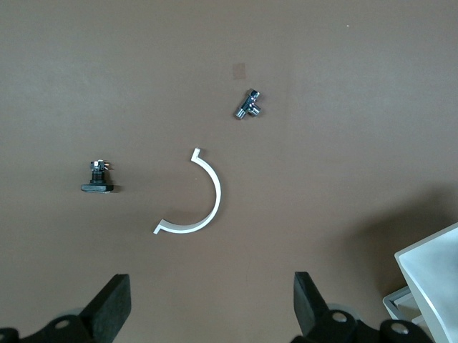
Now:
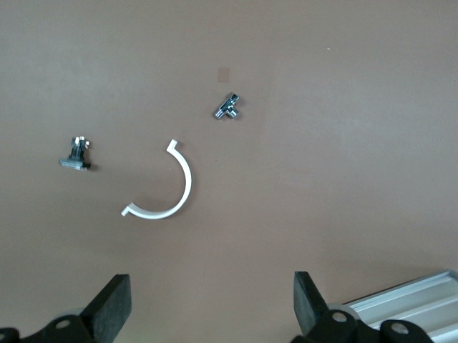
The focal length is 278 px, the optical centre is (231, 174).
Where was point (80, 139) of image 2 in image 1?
[99, 162]
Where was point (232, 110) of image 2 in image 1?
[254, 107]
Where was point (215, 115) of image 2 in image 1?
[237, 115]
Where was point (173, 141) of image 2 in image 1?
[196, 149]
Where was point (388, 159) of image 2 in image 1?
[425, 134]
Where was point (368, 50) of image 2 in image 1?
[391, 20]
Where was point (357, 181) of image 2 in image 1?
[394, 162]
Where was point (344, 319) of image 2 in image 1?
on the gripper
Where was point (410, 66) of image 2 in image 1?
[439, 29]
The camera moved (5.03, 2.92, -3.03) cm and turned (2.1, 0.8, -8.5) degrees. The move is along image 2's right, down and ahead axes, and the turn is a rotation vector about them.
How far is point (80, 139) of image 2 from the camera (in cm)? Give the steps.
Same point in image 1: (99, 162)
Lens distortion: small
Without the rotation = (99, 162) rotated by (-2.1, -0.8, 8.5) degrees = (97, 152)
Shift in x = 97 - 80 = 17 px
Pixels from centre = 97 - 231 = -134 px
Depth = (focal length · move right - pixels from centre · move ahead) / shift = (278 · 5.03 - (-134) · (-3.03)) / 17 = (1398.34 - 406.02) / 17 = 992.32 / 17 = 58.4 cm
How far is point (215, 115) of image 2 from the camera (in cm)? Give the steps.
Same point in image 1: (237, 115)
Lens distortion: small
Without the rotation = (237, 115) rotated by (-2.1, -0.8, 8.5) degrees = (241, 127)
Shift in x = 241 - 215 = 26 px
Pixels from centre = 241 - 231 = 10 px
Depth = (focal length · move right - pixels from centre · move ahead) / shift = (278 · 5.03 - 10 · (-3.03)) / 26 = (1398.34 - (-30.3)) / 26 = 1428.64 / 26 = 54.9 cm
